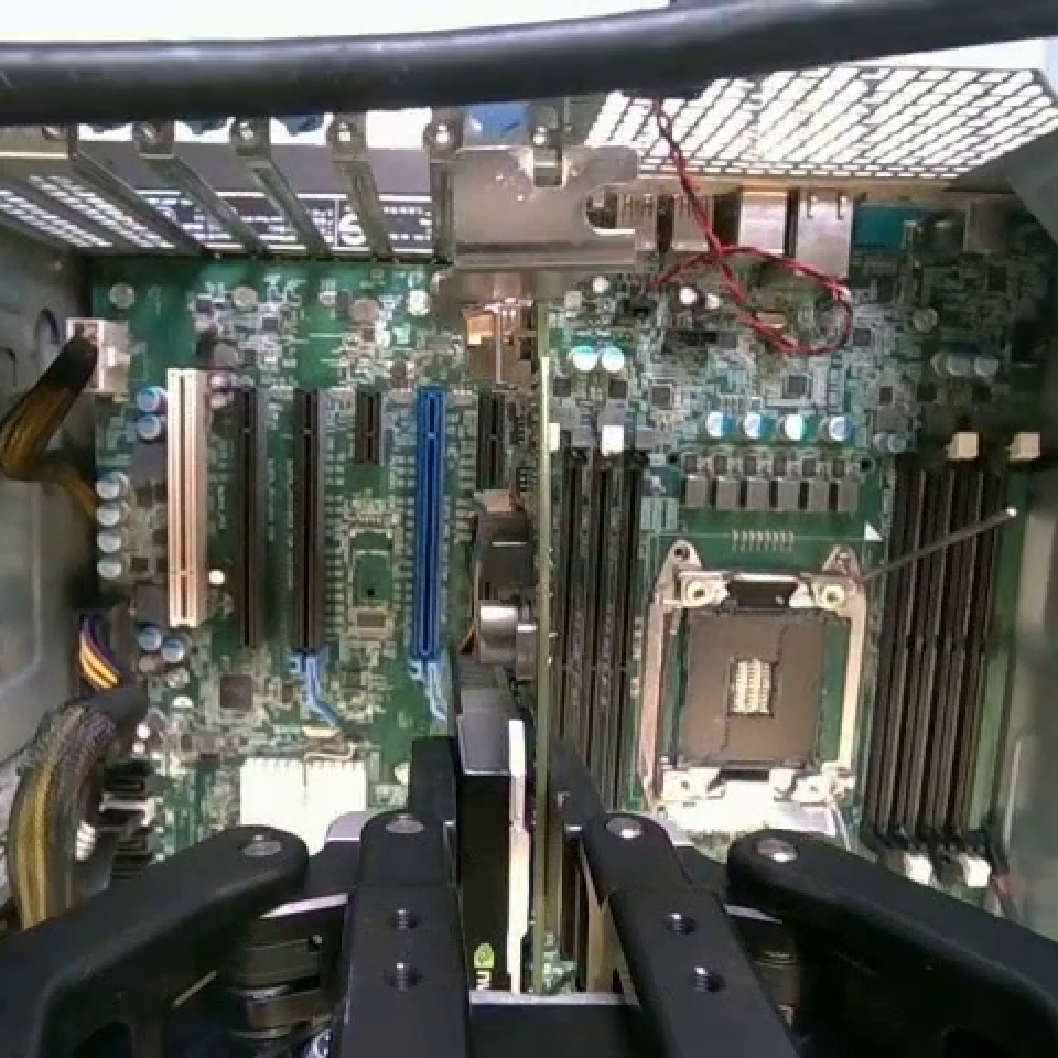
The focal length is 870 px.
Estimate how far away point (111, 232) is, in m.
0.26
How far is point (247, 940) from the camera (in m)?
0.10
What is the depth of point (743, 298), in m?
0.29
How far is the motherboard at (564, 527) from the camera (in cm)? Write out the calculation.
Real size ≈ 31.6 cm
Endpoints: (100, 525), (1020, 530)
Size in pixels = √((1020 − 100)² + (530 − 525)²) = 920 px
Distance from the camera = focal length × real size ÷ size in pixels = 870 × 31.6 ÷ 920 = 29.9 cm
